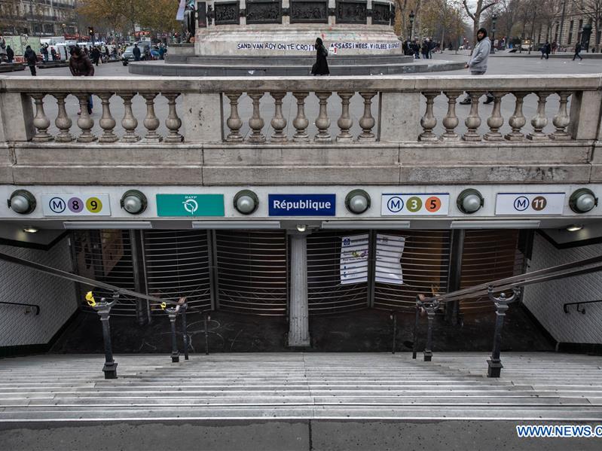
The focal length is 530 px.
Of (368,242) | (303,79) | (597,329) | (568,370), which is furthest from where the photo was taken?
(368,242)

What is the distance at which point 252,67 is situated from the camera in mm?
17346

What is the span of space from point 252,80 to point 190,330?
583cm

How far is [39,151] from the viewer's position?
22.7ft

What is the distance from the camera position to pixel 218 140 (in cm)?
699

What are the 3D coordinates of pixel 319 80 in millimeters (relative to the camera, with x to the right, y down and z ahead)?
(238, -1844, 6670)

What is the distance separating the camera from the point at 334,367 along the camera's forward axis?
6226mm

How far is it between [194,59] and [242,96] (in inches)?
345

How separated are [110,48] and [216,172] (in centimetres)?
7182

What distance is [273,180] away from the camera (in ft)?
23.0

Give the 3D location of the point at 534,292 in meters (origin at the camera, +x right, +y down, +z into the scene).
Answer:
(4.83, 1.39, 10.91)

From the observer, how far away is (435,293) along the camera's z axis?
35.7 feet

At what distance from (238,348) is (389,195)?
15.1 feet

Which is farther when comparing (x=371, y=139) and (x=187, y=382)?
(x=371, y=139)

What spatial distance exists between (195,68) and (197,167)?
38.9ft

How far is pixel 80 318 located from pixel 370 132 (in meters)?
7.60

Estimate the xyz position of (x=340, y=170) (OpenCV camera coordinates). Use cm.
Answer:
(53, -73, 697)

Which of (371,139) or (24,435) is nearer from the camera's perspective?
(24,435)

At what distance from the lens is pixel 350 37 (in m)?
21.9

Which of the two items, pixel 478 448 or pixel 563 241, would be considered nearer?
pixel 478 448

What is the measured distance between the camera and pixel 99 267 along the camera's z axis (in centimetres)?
1105

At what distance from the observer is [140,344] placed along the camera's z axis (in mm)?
10184

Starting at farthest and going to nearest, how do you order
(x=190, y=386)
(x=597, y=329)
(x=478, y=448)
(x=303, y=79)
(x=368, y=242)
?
(x=368, y=242)
(x=597, y=329)
(x=303, y=79)
(x=190, y=386)
(x=478, y=448)
